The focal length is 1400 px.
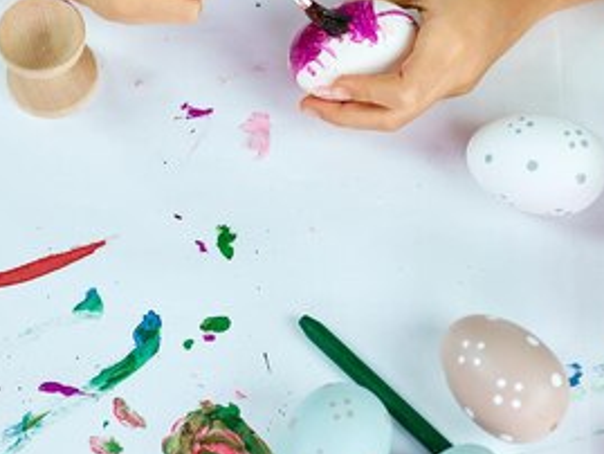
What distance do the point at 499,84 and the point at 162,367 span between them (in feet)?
0.82

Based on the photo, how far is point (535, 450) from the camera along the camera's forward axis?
713 millimetres

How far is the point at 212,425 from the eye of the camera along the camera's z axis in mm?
729

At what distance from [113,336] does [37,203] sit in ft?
0.29

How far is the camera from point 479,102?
798 millimetres

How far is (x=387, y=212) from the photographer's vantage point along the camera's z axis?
770 millimetres

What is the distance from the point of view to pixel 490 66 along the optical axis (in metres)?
0.80

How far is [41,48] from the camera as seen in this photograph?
0.78 meters

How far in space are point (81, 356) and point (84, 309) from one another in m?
0.03

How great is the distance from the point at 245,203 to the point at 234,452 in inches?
5.4

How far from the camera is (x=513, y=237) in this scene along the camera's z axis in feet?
2.49

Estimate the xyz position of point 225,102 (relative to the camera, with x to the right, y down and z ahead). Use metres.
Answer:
(-0.04, -0.07, 0.80)

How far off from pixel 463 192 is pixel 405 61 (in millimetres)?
79

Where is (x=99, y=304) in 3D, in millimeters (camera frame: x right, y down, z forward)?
(-106, 41, 756)

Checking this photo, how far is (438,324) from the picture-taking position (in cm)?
74

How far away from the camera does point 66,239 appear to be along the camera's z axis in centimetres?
77

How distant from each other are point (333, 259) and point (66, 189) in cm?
15

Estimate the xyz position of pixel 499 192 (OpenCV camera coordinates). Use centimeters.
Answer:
(11, -2, 75)
